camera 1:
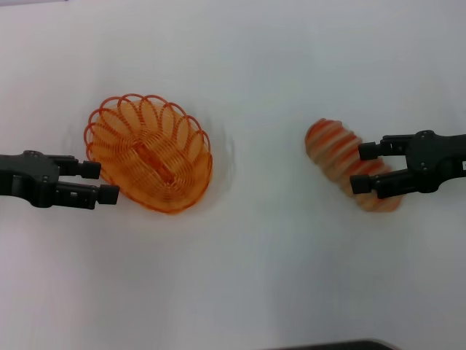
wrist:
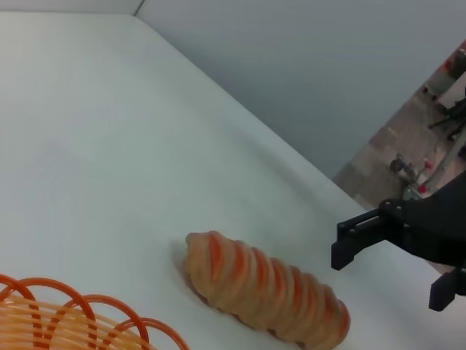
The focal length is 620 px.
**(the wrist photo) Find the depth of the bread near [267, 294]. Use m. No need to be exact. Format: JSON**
{"estimate_m": 0.42}

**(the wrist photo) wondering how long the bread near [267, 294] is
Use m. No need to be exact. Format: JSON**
{"estimate_m": 0.13}

